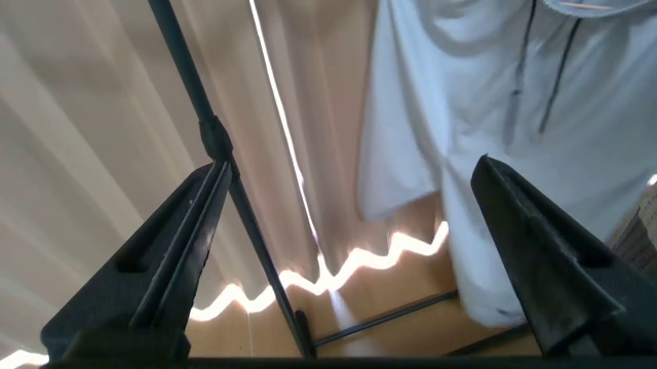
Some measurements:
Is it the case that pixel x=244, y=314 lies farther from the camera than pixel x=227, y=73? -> yes
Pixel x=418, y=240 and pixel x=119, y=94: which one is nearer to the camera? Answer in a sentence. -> The closer one is pixel x=119, y=94.
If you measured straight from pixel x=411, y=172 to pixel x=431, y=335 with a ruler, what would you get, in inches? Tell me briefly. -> Roughly 20.1 in in a straight line.
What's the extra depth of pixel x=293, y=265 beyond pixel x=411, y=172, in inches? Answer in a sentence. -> Depth difference is 7.2 in.
